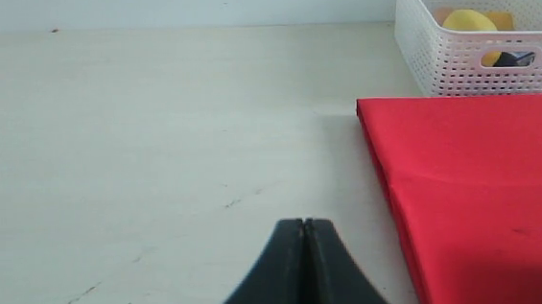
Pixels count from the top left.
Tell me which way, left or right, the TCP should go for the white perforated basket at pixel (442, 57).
Right
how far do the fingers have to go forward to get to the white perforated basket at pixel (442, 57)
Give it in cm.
35.7 centimeters
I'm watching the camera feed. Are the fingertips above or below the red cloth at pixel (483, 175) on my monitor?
Below
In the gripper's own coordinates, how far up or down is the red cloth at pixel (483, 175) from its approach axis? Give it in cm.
9.9 centimeters down
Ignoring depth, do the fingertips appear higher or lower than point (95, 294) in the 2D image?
Higher
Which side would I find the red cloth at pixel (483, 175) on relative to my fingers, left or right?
Right
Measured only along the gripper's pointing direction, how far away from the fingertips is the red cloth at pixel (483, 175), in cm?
24.5 centimeters
